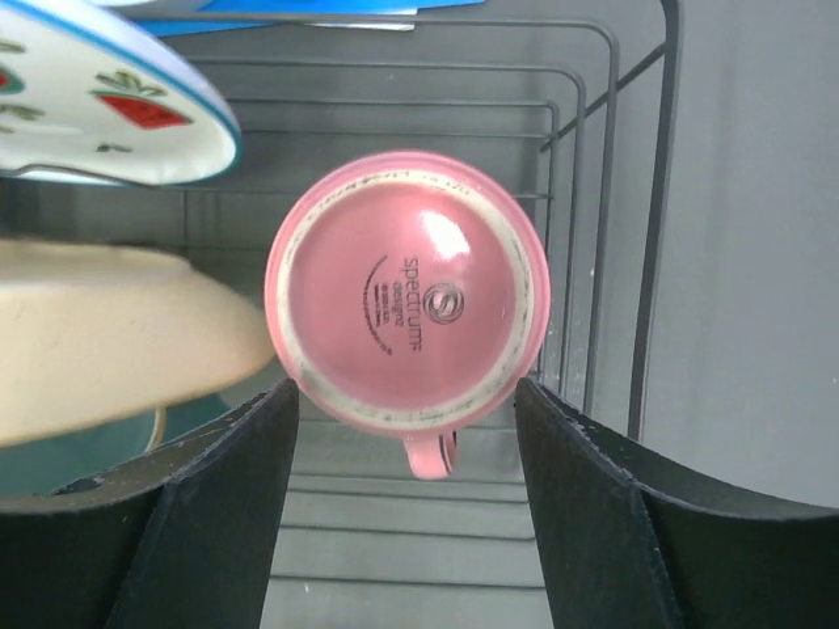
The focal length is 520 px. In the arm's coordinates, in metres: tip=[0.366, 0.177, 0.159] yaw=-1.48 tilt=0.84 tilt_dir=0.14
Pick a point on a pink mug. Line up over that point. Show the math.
Pink mug: pixel (409, 285)
Where the gripper would land: (407, 386)
Error right in the image ~ 0.001 m
Error up in the image ~ 0.030 m
Image right, in the arm's axes = (cos(yaw), sin(yaw)) = (cos(-1.48), sin(-1.48)) = (0.091, -0.996)
Image up, in the arm's axes = (-sin(yaw), cos(yaw)) = (0.996, 0.091)
Move = error right * image right + error up * image up = 0.001 * (0.091, -0.996) + 0.030 * (0.996, 0.091) = (0.030, 0.002) m
New position = tip + move = (0.366, 0.177) + (0.030, 0.002) = (0.396, 0.179) m
Distance to move = sqrt(0.030**2 + 0.002**2) = 0.030 m
Lined up before the move (within 0.02 m)? 0.030 >= 0.02, so no
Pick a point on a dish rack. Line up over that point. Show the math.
Dish rack: pixel (380, 549)
Where the gripper would land: (407, 386)
Error right in the image ~ -0.023 m
Error up in the image ~ -0.122 m
Image right, in the arm's axes = (cos(yaw), sin(yaw)) = (cos(-1.48), sin(-1.48)) = (0.091, -0.996)
Image up, in the arm's axes = (-sin(yaw), cos(yaw)) = (0.996, 0.091)
Move = error right * image right + error up * image up = -0.023 * (0.091, -0.996) + (-0.122) * (0.996, 0.091) = (-0.124, 0.012) m
New position = tip + move = (0.366, 0.177) + (-0.124, 0.012) = (0.242, 0.189) m
Distance to move = sqrt((-0.124)**2 + 0.012**2) = 0.125 m
Lined up before the move (within 0.02 m)? 0.125 >= 0.02, so no
